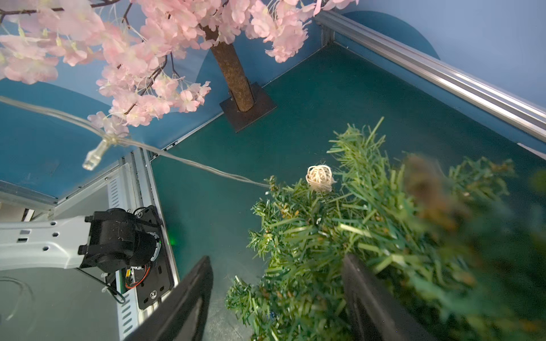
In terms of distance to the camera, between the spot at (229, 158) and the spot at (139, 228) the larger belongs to the spot at (229, 158).
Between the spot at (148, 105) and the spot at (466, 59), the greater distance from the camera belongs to the spot at (466, 59).
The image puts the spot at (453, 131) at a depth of 43.8 centimetres.
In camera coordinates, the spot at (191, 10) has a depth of 29.9 centimetres.
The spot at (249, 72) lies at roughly 60.6 centimetres from the camera.
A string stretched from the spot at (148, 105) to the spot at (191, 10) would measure 16.3 centimetres.
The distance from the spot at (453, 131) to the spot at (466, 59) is 14.2 centimetres.
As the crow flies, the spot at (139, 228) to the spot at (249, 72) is 49.1 centimetres.
